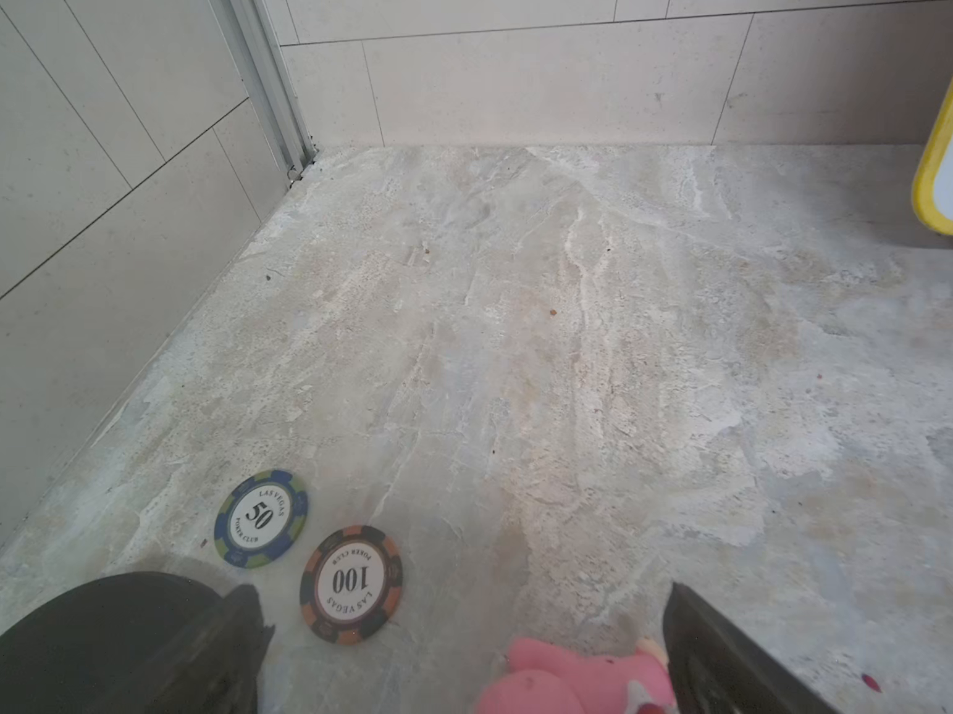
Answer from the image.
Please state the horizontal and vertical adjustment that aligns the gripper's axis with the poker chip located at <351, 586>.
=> Left: 43 mm, then down: 54 mm
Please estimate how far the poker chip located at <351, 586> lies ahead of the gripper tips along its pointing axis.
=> 43 mm
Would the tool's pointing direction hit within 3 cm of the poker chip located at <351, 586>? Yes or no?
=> No
